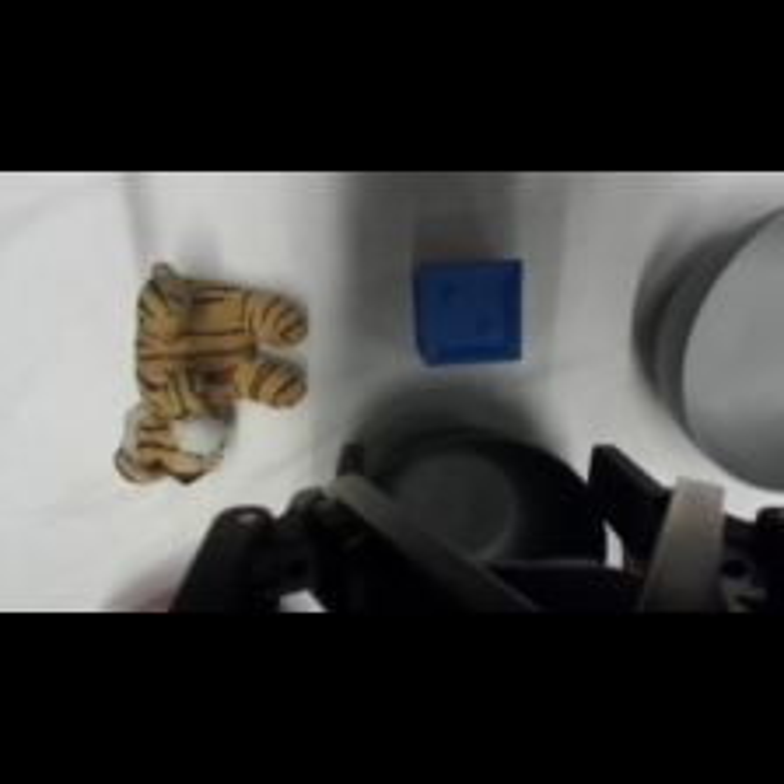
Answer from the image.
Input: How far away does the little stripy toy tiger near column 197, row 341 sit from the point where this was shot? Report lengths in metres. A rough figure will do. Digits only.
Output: 0.24
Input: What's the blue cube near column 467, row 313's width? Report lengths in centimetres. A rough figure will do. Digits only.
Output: 6
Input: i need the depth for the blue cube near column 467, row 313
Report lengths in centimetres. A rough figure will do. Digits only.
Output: 24
